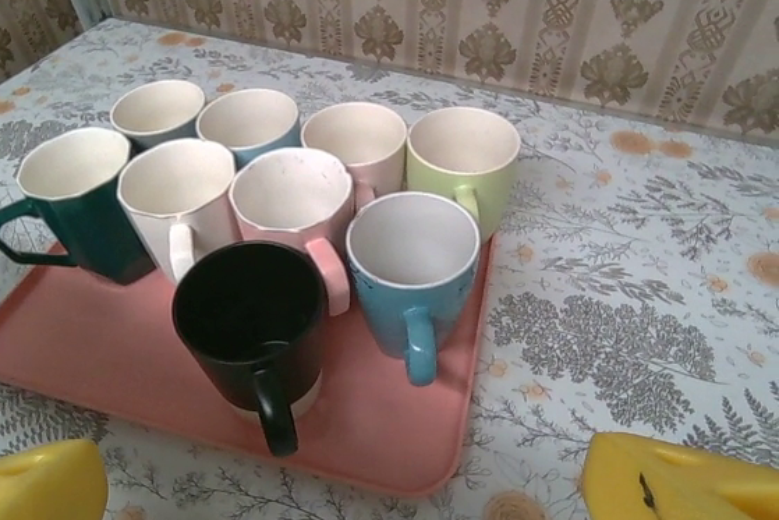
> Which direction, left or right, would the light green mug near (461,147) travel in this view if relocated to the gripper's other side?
left
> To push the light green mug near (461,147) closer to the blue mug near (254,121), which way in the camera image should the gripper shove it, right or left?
left
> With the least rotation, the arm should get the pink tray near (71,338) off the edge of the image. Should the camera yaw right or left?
right
